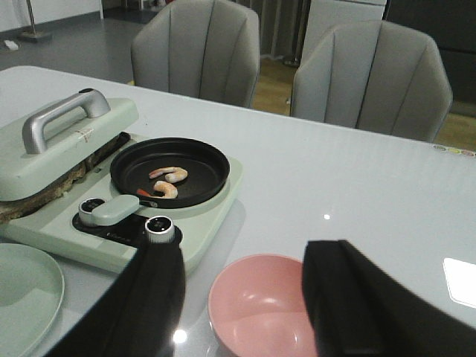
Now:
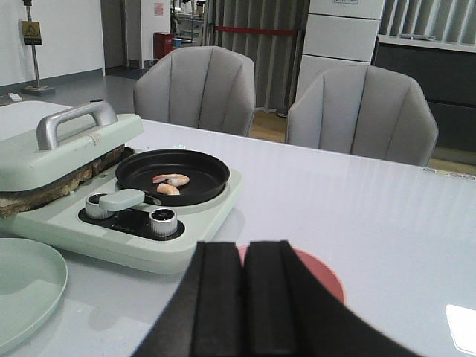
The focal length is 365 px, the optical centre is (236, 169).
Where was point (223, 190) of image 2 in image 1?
[223, 186]
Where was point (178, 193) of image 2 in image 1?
[175, 192]
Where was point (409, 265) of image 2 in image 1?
[412, 265]
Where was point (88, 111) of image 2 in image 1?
[78, 105]
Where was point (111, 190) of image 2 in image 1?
[105, 190]
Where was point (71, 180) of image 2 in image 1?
[63, 181]
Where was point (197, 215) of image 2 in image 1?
[196, 219]
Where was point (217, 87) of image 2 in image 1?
[219, 45]
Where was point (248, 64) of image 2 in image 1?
[252, 18]
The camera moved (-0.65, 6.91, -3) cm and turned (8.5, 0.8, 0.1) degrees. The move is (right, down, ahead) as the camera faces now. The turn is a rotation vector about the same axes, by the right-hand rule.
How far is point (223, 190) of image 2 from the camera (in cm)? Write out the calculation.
Match in image 1: (223, 186)
Lens distortion: small
Corrected for the turn = (223, 186) rotated by (-8.5, -0.8, -0.1) degrees = (218, 241)
Parallax in y = 241 - 190 = 51 px
Pixels from centre = 241 - 169 = 72 px
Depth = (focal length × move down - pixels from centre × move ahead) / parallax = (365 × 6.91 - 72 × (-3)) / 51 = (2522.15 - (-216)) / 51 = 2738.15 / 51 = 53.7 cm
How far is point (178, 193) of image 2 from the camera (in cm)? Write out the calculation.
Match in image 1: (175, 192)
Lens distortion: small
Corrected for the turn = (175, 192) rotated by (-8.5, -0.8, -0.1) degrees = (169, 248)
Parallax in y = 248 - 193 = 55 px
Pixels from centre = 248 - 169 = 79 px
Depth = (focal length × move down - pixels from centre × move ahead) / parallax = (365 × 6.91 - 79 × (-3)) / 55 = (2522.15 - (-237)) / 55 = 2759.15 / 55 = 50.2 cm
